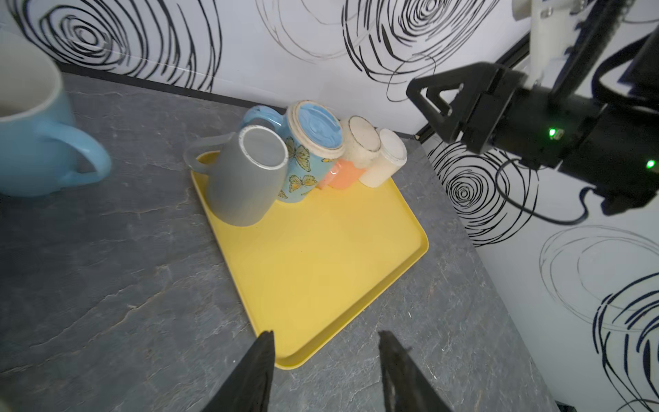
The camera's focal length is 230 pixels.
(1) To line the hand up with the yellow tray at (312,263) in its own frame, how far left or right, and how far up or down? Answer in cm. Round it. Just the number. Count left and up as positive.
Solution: 2, -12
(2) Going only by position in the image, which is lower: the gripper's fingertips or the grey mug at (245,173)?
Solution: the gripper's fingertips
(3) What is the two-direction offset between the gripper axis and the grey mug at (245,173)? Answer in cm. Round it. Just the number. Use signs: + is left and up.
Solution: 8, 2
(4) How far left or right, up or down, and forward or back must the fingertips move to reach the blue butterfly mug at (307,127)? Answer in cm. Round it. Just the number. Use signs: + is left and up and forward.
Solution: 2, 5, 22
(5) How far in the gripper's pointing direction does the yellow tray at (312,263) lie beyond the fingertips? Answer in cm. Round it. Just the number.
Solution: 20
